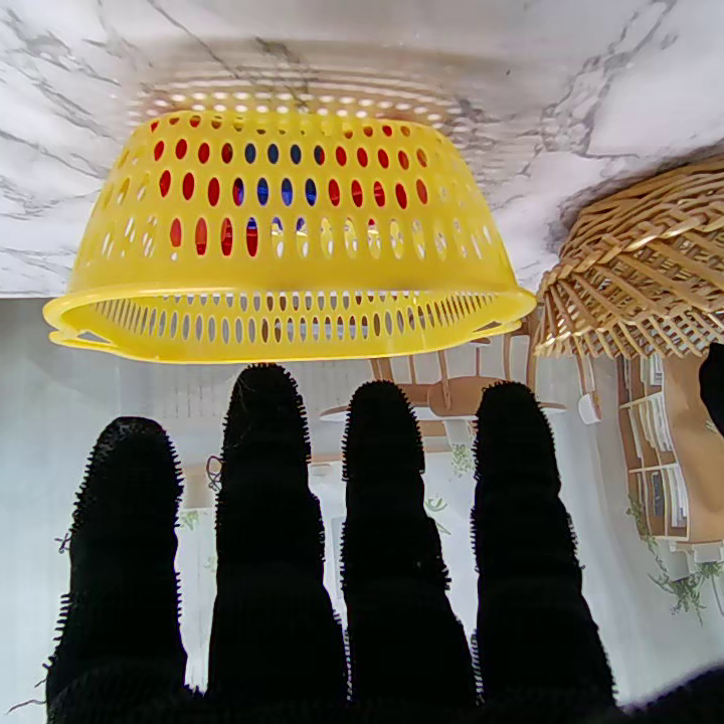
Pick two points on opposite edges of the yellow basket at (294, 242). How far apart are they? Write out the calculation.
Physical size ≈ 12.9 cm
Edges: (83, 237), (500, 237)
Size in pixels = 500 − 83 = 417 px
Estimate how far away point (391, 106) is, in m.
0.189
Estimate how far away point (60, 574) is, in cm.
56.8
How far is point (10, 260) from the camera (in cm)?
32.3
